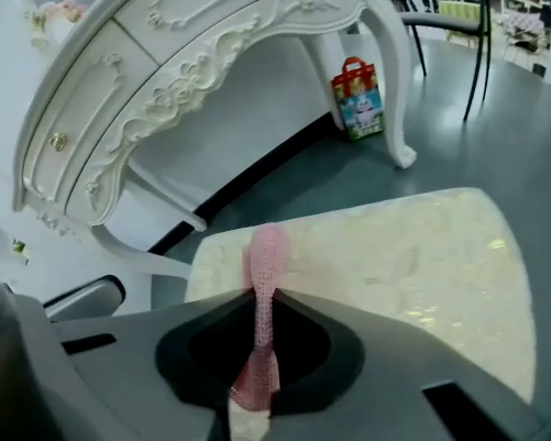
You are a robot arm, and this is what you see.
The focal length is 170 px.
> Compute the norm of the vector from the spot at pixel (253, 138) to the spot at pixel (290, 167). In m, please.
Approx. 0.239 meters.
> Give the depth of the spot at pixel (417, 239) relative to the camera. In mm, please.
Approx. 99 millimeters.
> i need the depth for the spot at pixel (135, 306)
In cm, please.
Approx. 76.2 centimeters.
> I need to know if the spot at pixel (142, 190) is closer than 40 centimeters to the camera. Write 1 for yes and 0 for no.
0
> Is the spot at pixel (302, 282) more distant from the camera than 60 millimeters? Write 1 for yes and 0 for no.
1
